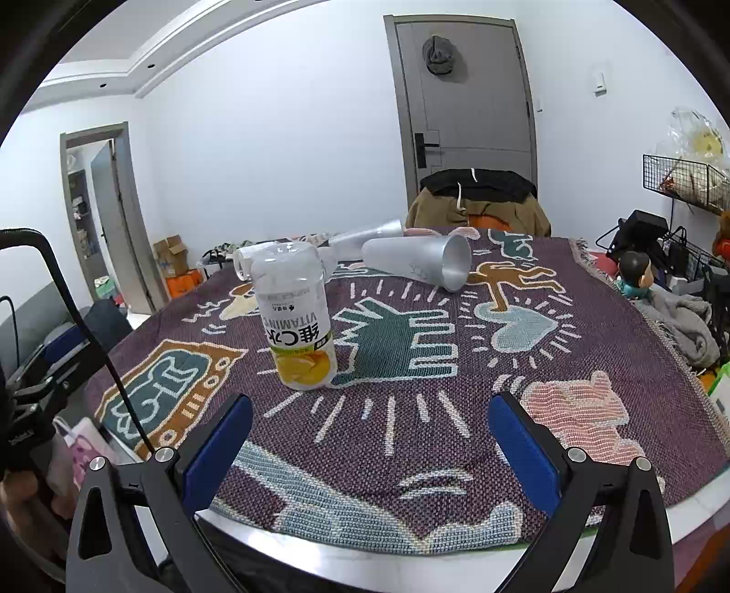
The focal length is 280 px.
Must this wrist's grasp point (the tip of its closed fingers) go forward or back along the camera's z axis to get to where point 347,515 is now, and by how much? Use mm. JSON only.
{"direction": "forward", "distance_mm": 20}

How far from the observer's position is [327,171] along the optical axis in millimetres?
1718

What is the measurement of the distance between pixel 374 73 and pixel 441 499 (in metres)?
2.035

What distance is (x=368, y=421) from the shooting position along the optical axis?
221 mm

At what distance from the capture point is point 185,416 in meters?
0.234

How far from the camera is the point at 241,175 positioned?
1.811 meters

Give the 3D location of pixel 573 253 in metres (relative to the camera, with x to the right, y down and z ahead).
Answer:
(0.441, -0.130, 0.480)

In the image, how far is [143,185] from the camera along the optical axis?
6.128 ft

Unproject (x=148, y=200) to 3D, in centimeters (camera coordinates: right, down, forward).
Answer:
(-218.6, -111.8, 196.7)

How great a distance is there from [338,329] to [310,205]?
5.713 feet

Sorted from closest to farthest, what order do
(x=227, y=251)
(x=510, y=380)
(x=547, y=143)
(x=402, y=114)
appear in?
(x=510, y=380) < (x=547, y=143) < (x=402, y=114) < (x=227, y=251)

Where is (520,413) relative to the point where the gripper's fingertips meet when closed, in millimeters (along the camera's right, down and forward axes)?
(52, -2, -45)

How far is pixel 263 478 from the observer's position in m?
0.176

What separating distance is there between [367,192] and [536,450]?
188.8cm

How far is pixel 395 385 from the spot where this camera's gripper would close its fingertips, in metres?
0.130

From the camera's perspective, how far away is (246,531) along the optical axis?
0.446 feet

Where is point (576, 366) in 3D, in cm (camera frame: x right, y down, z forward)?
(20.8, 5.3, 22.2)

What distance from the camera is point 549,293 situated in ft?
1.209

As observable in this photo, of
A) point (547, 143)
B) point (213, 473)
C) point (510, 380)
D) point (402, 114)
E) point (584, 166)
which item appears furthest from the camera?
point (402, 114)

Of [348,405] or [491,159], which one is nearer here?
[348,405]

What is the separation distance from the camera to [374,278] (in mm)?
484

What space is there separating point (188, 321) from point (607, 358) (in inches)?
23.71

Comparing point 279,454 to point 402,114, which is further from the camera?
point 402,114

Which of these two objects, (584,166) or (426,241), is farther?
(584,166)

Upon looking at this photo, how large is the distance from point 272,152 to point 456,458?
2120mm

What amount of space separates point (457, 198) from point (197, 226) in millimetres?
2192

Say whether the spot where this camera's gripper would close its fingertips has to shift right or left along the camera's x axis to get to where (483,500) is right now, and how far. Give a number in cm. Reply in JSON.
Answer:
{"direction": "right", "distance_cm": 7.4}
